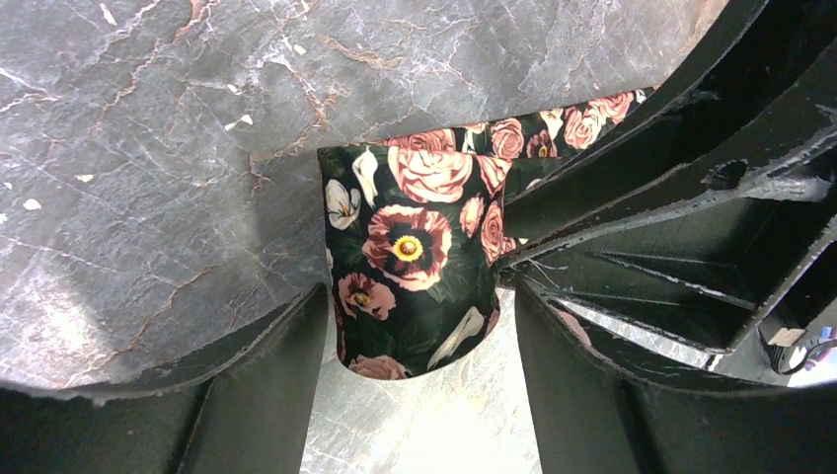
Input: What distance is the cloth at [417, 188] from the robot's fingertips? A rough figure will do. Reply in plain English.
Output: The cloth at [417, 188] sits 5 cm from the gripper's fingertips.
